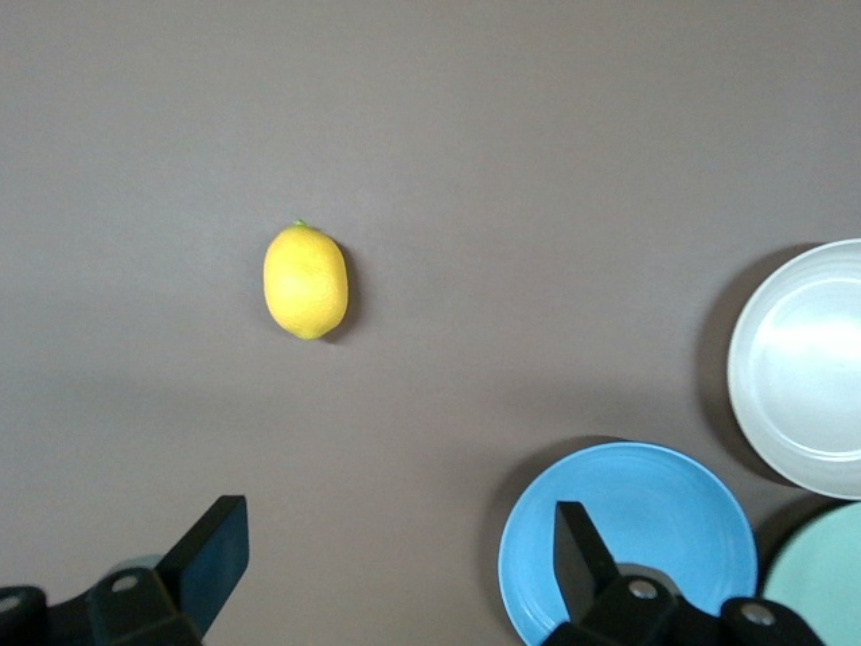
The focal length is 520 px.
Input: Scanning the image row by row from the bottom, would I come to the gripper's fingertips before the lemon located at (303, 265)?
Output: Yes.
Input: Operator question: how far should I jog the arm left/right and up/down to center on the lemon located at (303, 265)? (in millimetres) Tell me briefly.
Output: Roughly 84 mm left and 89 mm up.
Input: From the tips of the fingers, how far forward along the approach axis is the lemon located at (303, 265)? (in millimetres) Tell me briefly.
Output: About 218 mm.
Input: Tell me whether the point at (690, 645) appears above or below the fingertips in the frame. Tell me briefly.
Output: The point at (690, 645) appears below the fingertips in the frame.
